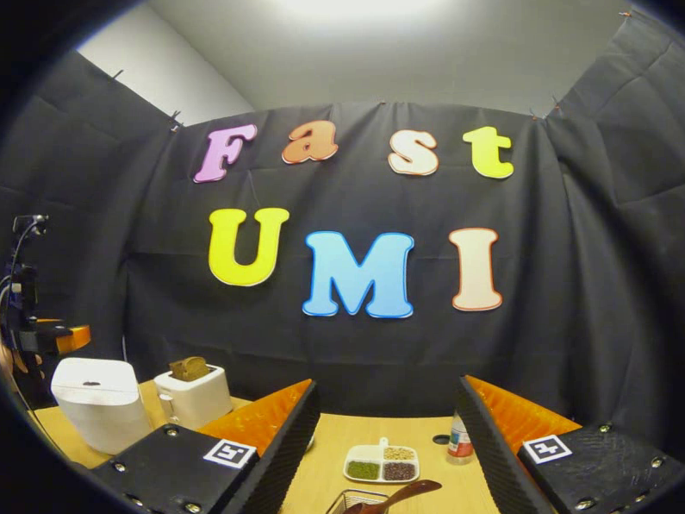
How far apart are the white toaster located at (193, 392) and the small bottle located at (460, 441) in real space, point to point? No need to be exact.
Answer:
0.62 m
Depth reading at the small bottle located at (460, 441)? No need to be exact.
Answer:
0.41 m
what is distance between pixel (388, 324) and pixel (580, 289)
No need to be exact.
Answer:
0.64 m
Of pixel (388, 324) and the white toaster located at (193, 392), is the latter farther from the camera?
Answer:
No
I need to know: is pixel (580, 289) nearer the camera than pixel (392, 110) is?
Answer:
Yes
